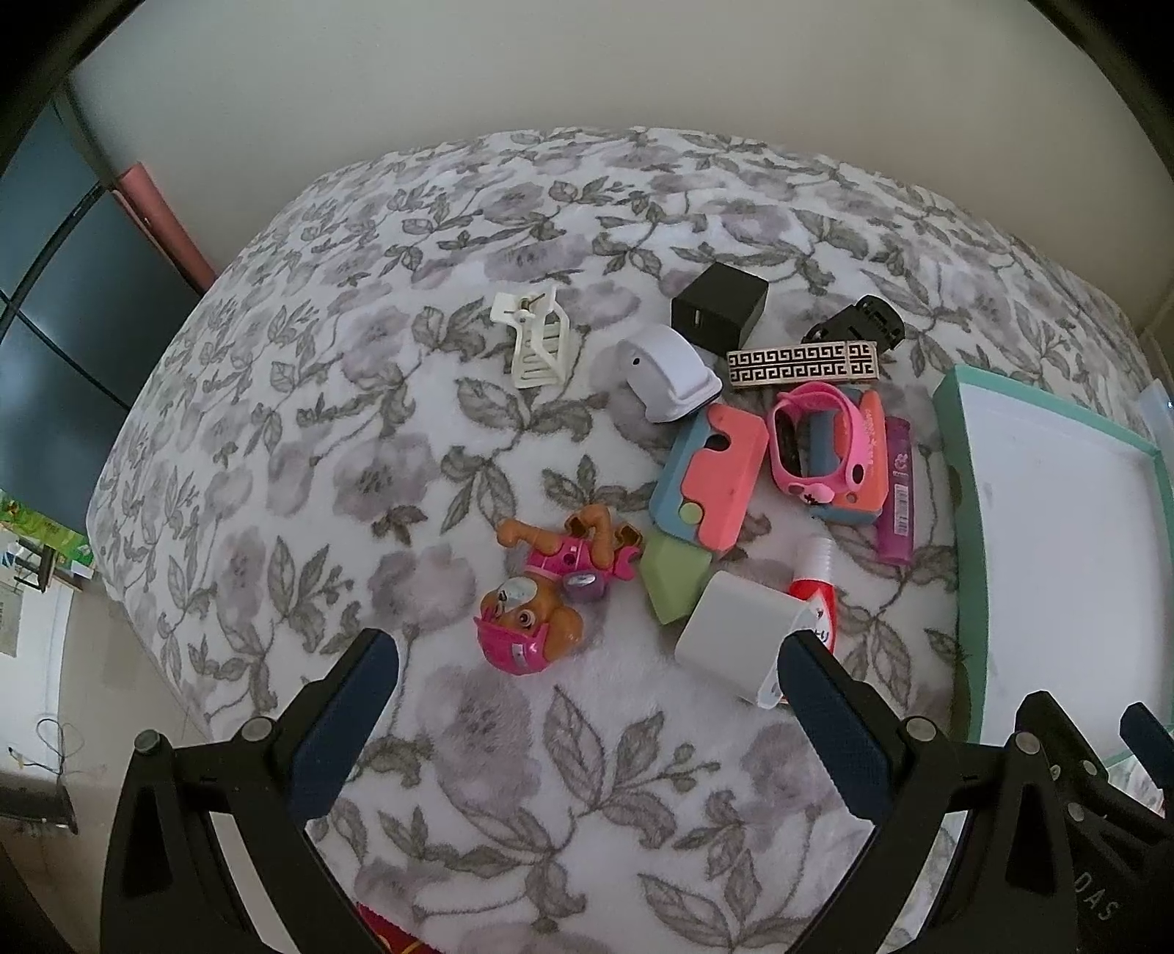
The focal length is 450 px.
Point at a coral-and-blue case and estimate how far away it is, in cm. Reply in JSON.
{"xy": [704, 477], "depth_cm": 19.2}
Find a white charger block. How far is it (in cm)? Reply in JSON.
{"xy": [737, 635], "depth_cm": 15.3}
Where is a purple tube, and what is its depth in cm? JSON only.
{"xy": [897, 492], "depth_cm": 18.2}
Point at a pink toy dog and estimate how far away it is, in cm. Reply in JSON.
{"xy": [539, 594], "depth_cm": 17.4}
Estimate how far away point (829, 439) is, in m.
0.19
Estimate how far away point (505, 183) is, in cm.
35.9
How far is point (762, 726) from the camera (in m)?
0.17
